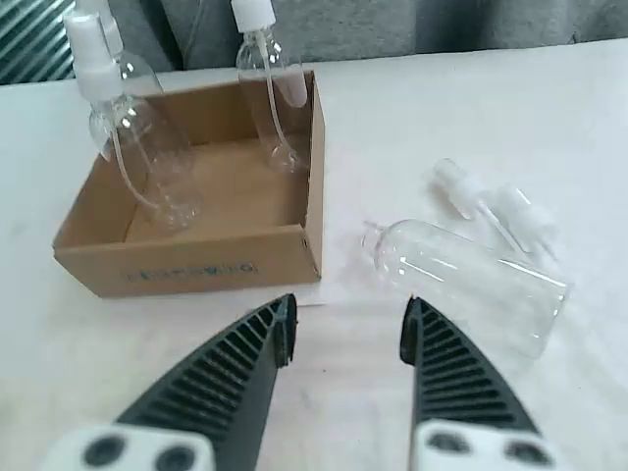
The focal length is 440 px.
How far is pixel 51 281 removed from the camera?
0.339 metres

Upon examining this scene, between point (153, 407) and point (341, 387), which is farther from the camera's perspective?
point (341, 387)

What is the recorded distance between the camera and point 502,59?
0.429 metres

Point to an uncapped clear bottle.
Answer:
(473,281)

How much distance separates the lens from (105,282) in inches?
11.76

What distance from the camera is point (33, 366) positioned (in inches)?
11.43

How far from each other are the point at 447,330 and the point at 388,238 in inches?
7.04

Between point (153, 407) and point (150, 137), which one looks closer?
point (153, 407)

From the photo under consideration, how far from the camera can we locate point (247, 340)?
0.112 metres

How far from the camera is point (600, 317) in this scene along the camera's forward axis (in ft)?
0.786

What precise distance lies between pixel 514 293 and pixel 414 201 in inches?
4.09

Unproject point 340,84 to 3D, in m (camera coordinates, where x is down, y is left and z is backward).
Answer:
(-0.152, -0.018, -0.444)

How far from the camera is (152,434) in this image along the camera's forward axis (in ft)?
0.250

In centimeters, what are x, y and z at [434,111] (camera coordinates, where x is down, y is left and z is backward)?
(-11.2, -10.0, -39.7)

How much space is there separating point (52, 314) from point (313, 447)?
0.215 m

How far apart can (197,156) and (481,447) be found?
1.185ft

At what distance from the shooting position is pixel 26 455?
0.252 m

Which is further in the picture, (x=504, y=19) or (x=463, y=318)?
(x=504, y=19)
